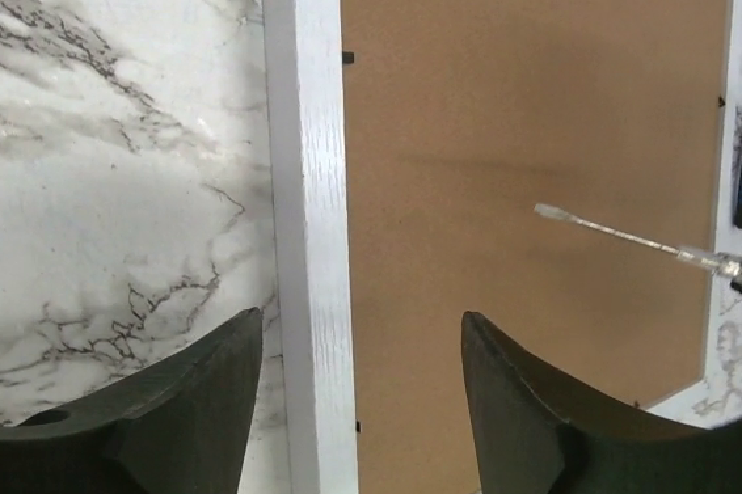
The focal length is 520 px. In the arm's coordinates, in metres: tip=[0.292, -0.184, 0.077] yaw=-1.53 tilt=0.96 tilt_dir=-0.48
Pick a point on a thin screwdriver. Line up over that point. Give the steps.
Thin screwdriver: at (728, 265)
Where the gripper would land: (286, 298)
Gap right in the picture ≈ 0.119 m
Gap up in the picture ≈ 0.014 m
Picture right, in the arm's axes = (cos(yaw), sin(yaw)) = (cos(-1.53), sin(-1.53)) = (0.041, -0.999)
Picture up, in the arm's axes = (-sin(yaw), cos(yaw)) = (0.999, 0.041)
Move = gap right × picture right + gap up × picture up = 0.119 × (0.041, -0.999) + 0.014 × (0.999, 0.041) = (0.019, -0.118) m
Target = tip + move = (0.292, -0.184) + (0.019, -0.118) = (0.311, -0.302) m
Distance to move = √(0.019² + (-0.118)²) = 0.120 m
Lined up already (within 0.02 m)? 0.120 ≥ 0.02, so no
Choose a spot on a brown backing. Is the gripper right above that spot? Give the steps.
Brown backing: at (530, 68)
Where the gripper would land: (286, 298)
Gap right in the picture ≈ 0.127 m
Gap up in the picture ≈ 0.103 m
Picture right, in the arm's axes = (cos(yaw), sin(yaw)) = (cos(-1.53), sin(-1.53)) = (0.041, -0.999)
Picture up, in the arm's axes = (-sin(yaw), cos(yaw)) = (0.999, 0.041)
Move = gap right × picture right + gap up × picture up = 0.127 × (0.041, -0.999) + 0.103 × (0.999, 0.041) = (0.108, -0.123) m
Target = tip + move = (0.292, -0.184) + (0.108, -0.123) = (0.400, -0.307) m
Distance to move = √(0.108² + (-0.123)²) = 0.164 m
Lined up (within 0.02 m)? 0.164 ≥ 0.02, so no
